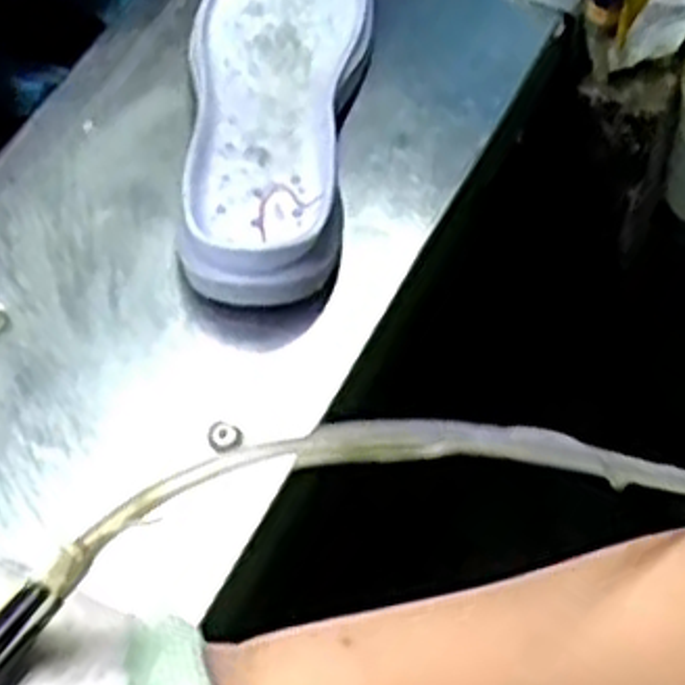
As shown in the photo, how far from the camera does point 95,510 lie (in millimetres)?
593

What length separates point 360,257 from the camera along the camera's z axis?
0.660 metres

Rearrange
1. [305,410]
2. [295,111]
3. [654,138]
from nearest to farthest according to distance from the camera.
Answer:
1. [305,410]
2. [295,111]
3. [654,138]

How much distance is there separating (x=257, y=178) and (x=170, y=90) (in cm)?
9.5

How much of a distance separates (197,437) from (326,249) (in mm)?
115

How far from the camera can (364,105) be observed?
710 mm

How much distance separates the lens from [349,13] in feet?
2.377

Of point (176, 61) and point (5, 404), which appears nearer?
point (5, 404)

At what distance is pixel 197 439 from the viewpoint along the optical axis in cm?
61.0

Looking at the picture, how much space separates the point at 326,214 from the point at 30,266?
0.514ft

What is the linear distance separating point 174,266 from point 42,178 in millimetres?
99

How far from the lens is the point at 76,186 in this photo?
68.4cm

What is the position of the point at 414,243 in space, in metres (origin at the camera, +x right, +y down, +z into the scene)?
(0.037, -0.052, 0.664)

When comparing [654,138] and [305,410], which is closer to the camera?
[305,410]

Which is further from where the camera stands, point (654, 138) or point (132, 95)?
point (654, 138)

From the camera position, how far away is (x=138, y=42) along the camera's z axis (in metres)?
0.739

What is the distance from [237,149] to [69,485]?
0.648 feet

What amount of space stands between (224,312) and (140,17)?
21.9 cm

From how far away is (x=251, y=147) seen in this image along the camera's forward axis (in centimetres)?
67.2

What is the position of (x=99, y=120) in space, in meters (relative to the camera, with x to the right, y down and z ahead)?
(-0.136, -0.124, 0.710)

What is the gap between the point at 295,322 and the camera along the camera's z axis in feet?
2.100

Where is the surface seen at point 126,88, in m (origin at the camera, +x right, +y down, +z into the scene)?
(-0.123, -0.144, 0.721)

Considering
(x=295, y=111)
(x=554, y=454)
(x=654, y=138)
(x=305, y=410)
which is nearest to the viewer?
(x=554, y=454)
